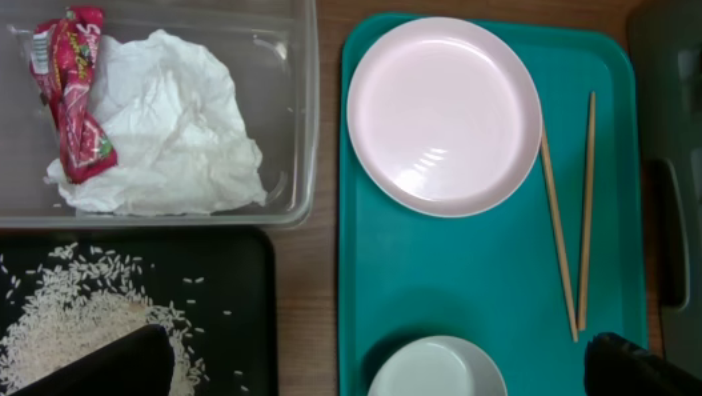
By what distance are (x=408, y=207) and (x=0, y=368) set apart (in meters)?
0.349

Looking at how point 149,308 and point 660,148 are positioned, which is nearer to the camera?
point 149,308

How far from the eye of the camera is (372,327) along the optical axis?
0.389m

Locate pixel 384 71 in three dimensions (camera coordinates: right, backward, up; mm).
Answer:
(32, -400, 117)

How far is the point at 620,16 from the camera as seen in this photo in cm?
45.0

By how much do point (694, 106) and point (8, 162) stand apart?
1.976 ft

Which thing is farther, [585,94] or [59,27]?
[585,94]

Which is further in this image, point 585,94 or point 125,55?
point 585,94

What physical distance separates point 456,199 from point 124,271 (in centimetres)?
29.3

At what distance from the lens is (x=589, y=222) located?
0.419 metres

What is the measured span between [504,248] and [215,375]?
28.2cm

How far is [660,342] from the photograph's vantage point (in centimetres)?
42.3

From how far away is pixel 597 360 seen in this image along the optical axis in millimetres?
88

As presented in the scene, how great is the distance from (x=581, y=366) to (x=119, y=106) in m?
0.479

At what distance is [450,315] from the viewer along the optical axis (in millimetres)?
398

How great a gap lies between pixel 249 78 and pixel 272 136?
2.22 inches

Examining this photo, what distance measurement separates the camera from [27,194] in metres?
0.363

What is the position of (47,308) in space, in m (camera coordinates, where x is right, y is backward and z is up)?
(-0.240, -0.359, -0.088)

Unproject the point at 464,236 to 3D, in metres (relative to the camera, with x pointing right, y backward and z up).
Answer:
(0.108, -0.406, -0.037)

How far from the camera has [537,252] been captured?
413mm

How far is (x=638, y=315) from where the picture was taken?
0.409 meters
